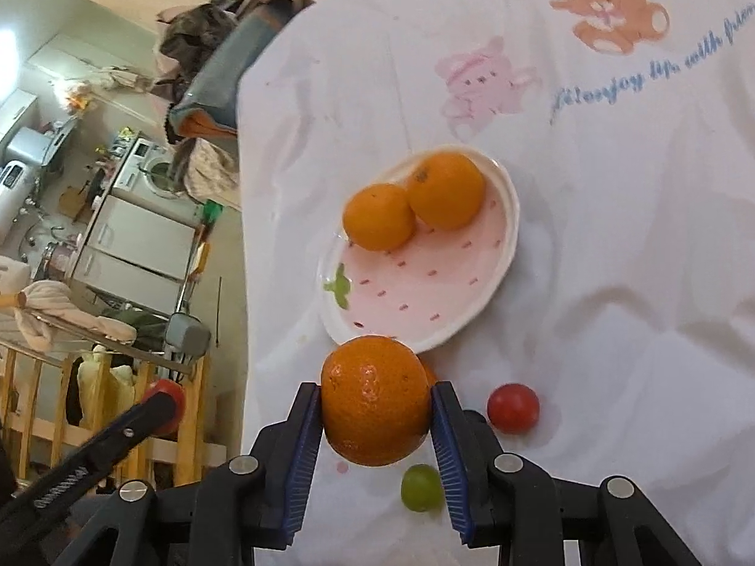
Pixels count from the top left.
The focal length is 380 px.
[INFO] the small red tomato distance to camera: 199 millimetres.
[INFO] farther target (the green grape, the orange): The green grape.
[INFO] true width of the orange: 33 millimetres.
[INFO] the wooden rack seen at (60, 411) / the orange seen at (374, 400) distance: 1979 millimetres.
[INFO] viewer distance to the white cloth: 169 millimetres.
